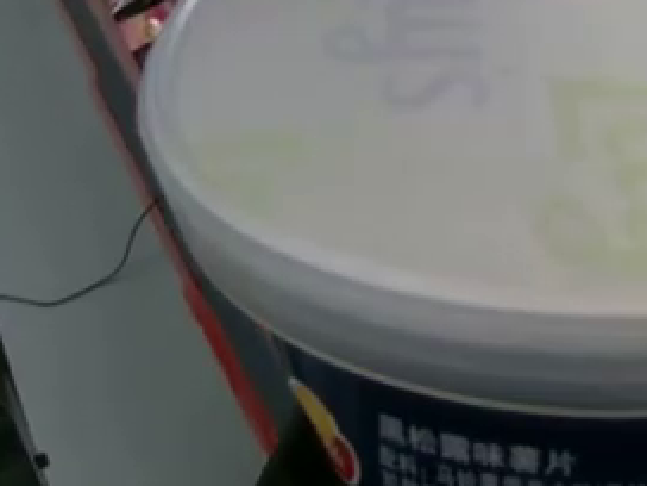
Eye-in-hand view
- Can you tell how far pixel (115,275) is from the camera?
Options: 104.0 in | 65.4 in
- 65.4 in
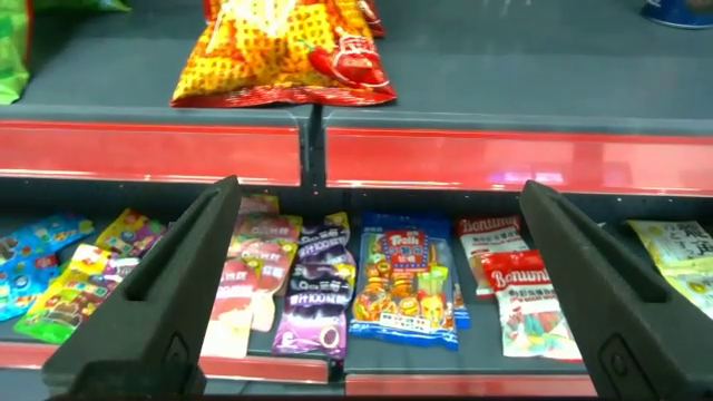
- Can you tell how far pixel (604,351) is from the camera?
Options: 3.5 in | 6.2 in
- 3.5 in
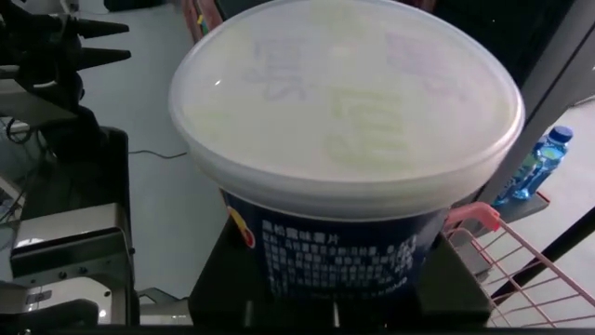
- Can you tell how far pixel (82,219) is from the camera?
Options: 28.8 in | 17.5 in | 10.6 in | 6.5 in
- 17.5 in
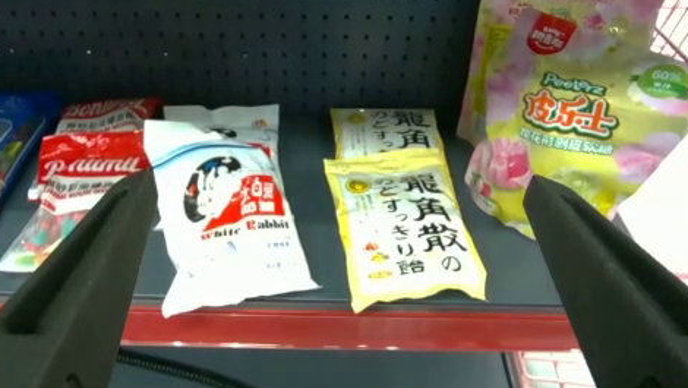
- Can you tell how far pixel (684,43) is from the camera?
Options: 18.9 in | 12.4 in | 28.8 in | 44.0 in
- 18.9 in
